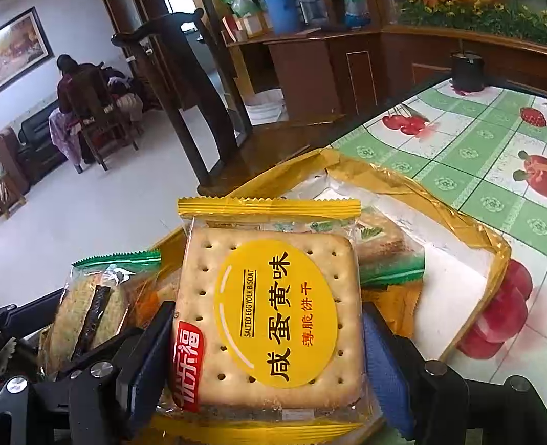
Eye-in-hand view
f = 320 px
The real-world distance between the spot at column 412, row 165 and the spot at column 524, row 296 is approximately 18.0 cm.
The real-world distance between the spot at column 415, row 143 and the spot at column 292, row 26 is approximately 143.4 cm.
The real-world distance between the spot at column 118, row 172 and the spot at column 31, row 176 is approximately 193.1 cm.
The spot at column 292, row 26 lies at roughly 141.8 cm from the camera.
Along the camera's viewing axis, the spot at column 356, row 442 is 10.7 cm out.
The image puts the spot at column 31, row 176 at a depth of 321.4 cm.
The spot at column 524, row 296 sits 16.0 cm from the camera.
